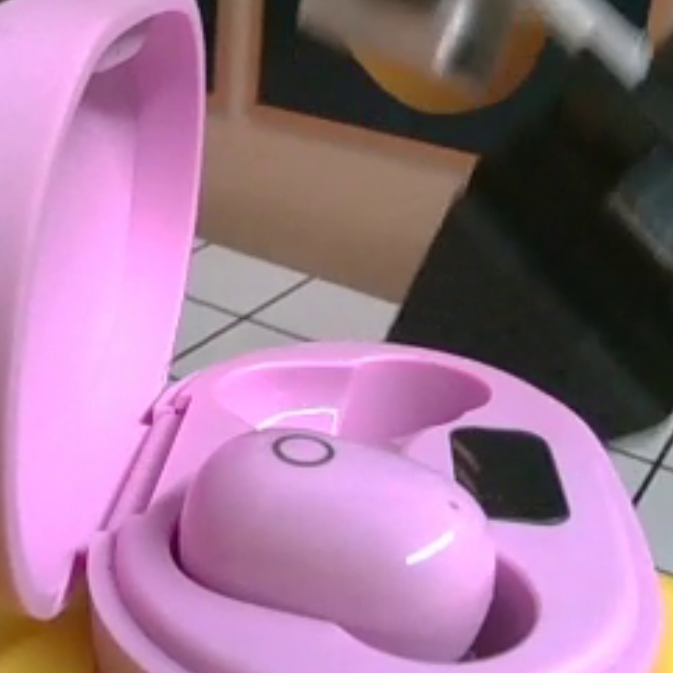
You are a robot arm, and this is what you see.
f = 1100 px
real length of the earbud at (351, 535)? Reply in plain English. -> Looks like 2.1 cm.
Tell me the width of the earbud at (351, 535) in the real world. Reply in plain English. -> Something like 1.2 cm.
